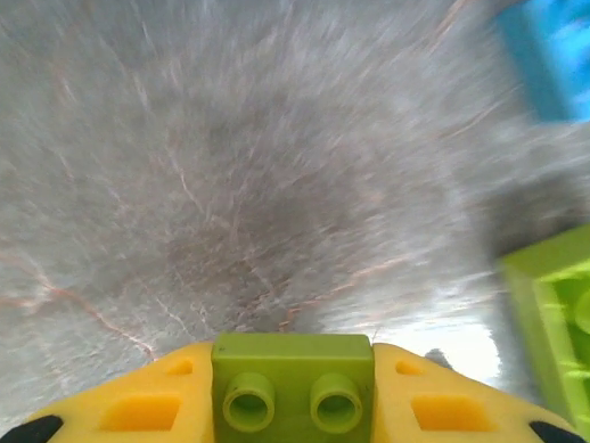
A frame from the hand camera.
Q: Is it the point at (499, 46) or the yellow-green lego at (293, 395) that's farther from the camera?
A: point at (499, 46)
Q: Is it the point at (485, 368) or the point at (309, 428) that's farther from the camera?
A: point at (485, 368)
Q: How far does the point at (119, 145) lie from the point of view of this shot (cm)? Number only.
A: 11.5
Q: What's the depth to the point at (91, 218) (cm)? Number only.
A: 11.8
